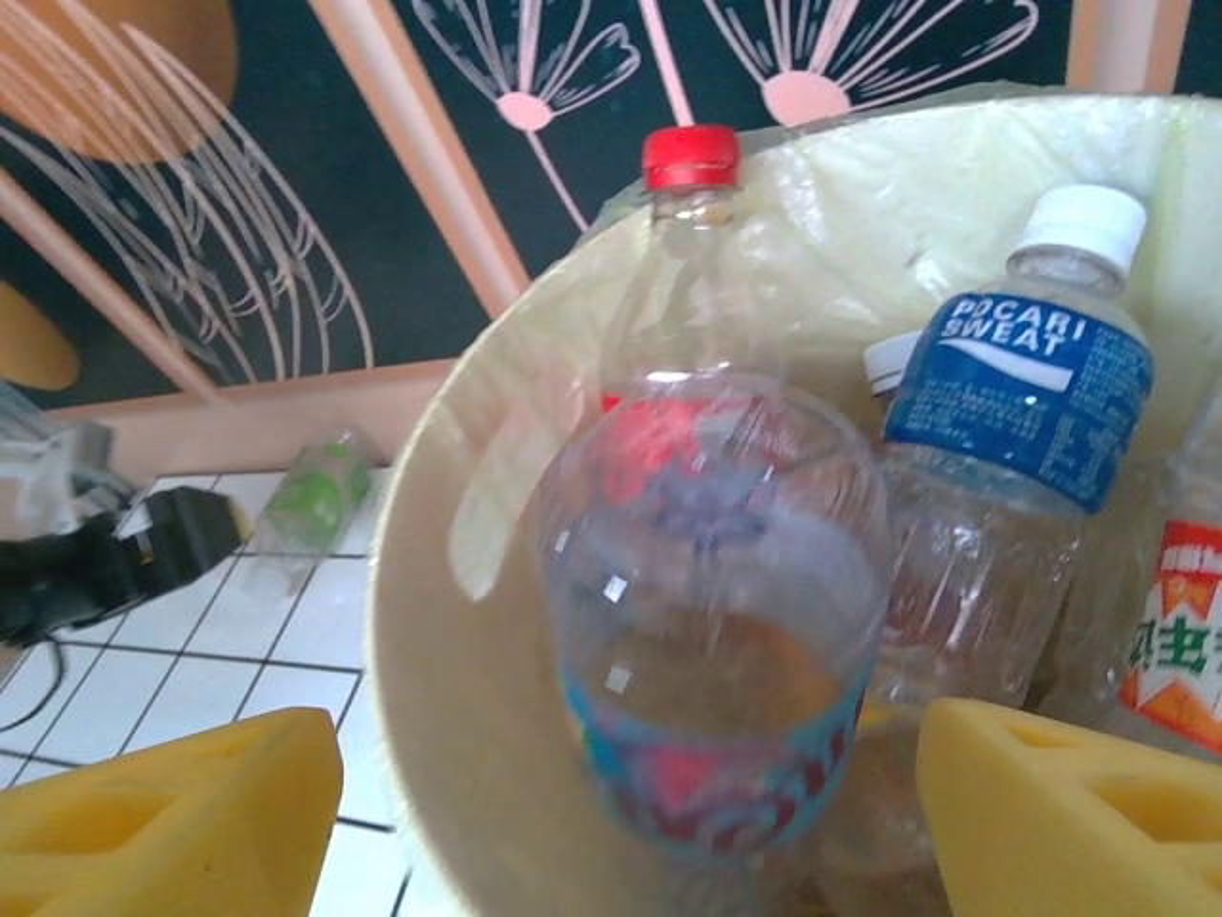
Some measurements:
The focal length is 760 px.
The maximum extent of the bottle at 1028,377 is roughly 16.0 cm.
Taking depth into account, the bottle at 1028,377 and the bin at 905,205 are 9.7 cm apart.
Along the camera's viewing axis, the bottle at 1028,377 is 19.6 cm out.
